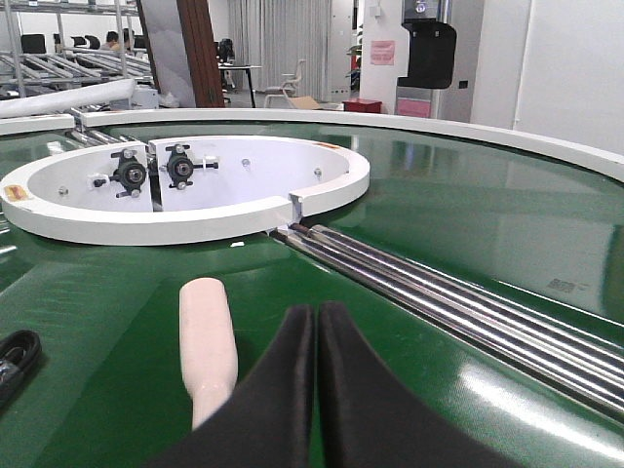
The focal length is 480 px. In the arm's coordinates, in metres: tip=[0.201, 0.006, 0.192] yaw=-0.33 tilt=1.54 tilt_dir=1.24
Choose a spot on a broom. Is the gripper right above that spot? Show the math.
Broom: pixel (207, 342)
Going straight down, the gripper lands: below the picture
Error right in the picture ≈ -0.066 m
Error up in the picture ≈ 0.175 m
Picture right, in the arm's axes = (cos(yaw), sin(yaw)) = (cos(-0.33), sin(-0.33)) = (0.946, -0.324)
Picture up, in the arm's axes = (-sin(yaw), cos(yaw)) = (0.324, 0.946)
Move = error right * picture right + error up * picture up = -0.066 * (0.946, -0.324) + 0.175 * (0.324, 0.946) = (-0.006, 0.187) m
New position = tip + move = (0.201, 0.006) + (-0.006, 0.187) = (0.195, 0.193) m
Length of the move = sqrt((-0.006)^2 + 0.187^2) = 0.187 m
Lined up (within 0.02 m)? 0.187 >= 0.02, so no
